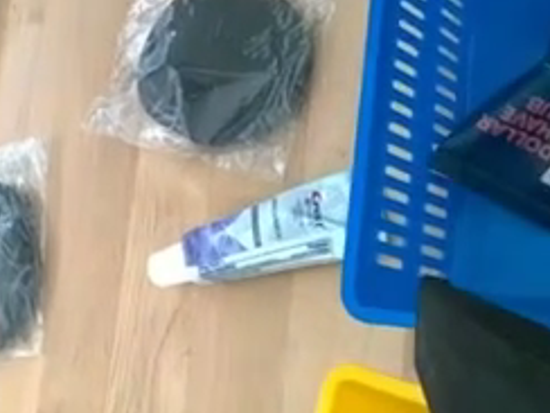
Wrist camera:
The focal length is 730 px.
In this picture, how far from the camera is point (203, 7)?
Approximately 34.6 cm
Point (546, 16) or point (95, 89): which one is farther away from the camera?
Point (95, 89)
From where this photo was taken, how far away is point (165, 21)?
Approximately 36.0 cm
What distance is point (183, 249) from the camera at?
Approximately 30.7 cm
Check: point (355, 59) nearer than 61 cm to camera? Answer yes or no.
Yes
is point (179, 192) closer than 60 cm to the camera
Answer yes or no.
Yes
